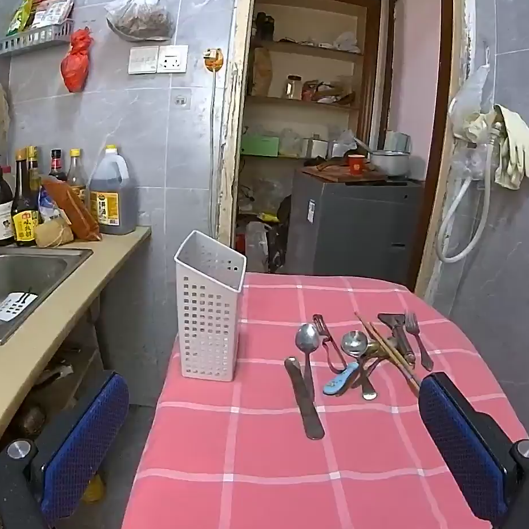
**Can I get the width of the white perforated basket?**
~7.4 cm

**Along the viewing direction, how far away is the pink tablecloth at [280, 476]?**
~30.1 cm

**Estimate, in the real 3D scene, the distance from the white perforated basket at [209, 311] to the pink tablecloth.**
~20.2 cm

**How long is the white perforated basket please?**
~19.4 cm

